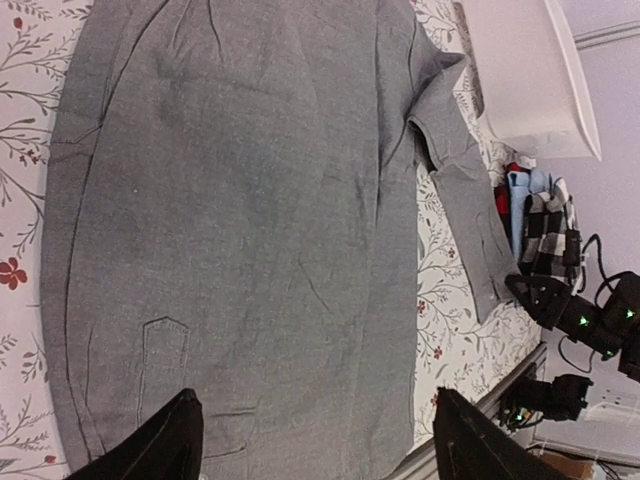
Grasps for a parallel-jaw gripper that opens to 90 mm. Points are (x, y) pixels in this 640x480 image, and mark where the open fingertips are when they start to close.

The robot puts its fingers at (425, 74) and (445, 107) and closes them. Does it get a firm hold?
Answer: Yes

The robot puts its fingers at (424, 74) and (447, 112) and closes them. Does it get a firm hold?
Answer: Yes

